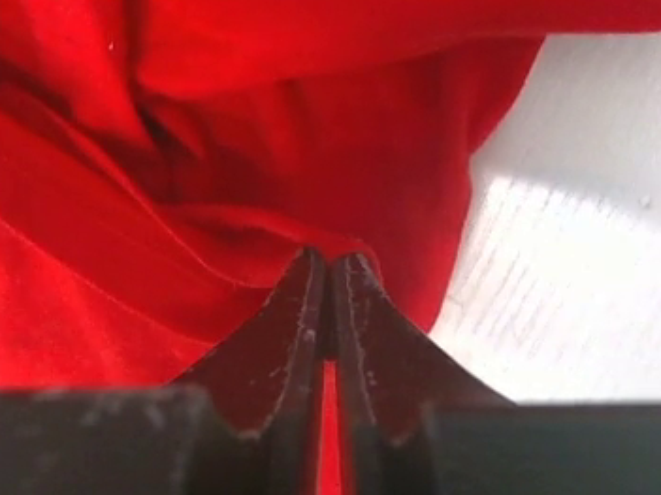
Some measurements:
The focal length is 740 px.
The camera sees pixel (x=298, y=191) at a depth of 173 mm.
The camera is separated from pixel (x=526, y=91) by 156 mm.
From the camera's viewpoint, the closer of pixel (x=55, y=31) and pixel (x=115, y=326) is pixel (x=55, y=31).
